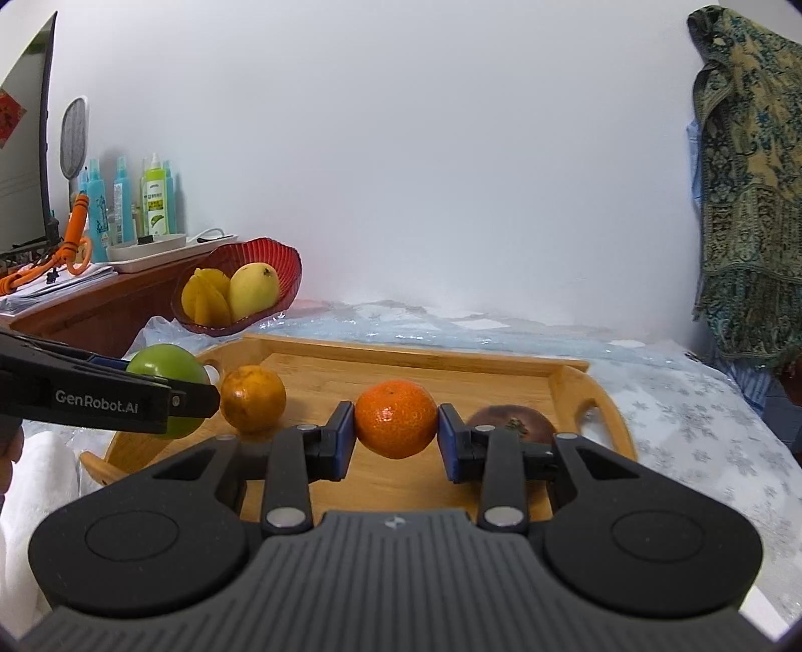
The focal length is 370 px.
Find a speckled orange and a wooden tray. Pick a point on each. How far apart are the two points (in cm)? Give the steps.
Speckled orange: pixel (394, 413), depth ≈ 13.1 cm
Wooden tray: pixel (321, 374), depth ≈ 36.0 cm
Offset across the image ≈ 7.7 cm
Depth offset = 36.0 - 13.1 = 22.9 cm
Total distance = √(offset across the image² + depth offset²) = √(7.7² + 22.9²) = 24.2 cm
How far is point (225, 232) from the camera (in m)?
0.769
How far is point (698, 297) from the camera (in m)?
0.483
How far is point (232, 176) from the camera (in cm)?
72.1
